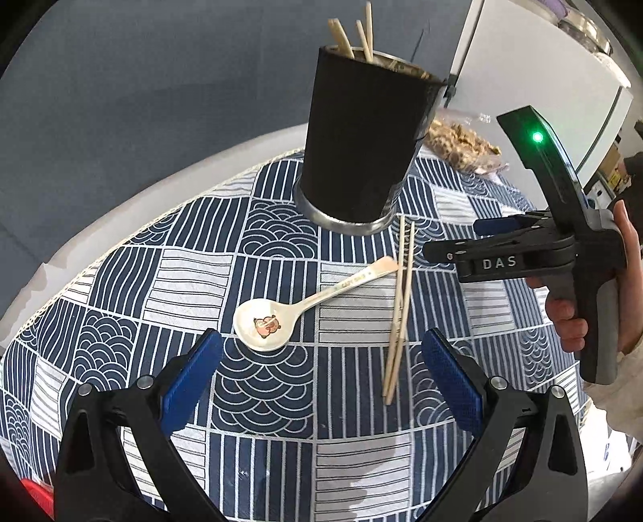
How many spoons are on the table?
Just one
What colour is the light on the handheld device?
The light is green.
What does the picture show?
A gripper reaches over a round table with a patterned blue and white cloth, a spoon, chopsticks and a dark container, while a hand holds a black device on the right.
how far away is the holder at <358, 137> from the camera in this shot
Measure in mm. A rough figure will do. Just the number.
162
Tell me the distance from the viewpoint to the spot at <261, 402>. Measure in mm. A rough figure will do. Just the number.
148
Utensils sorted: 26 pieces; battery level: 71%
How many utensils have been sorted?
26 pieces have been sorted.
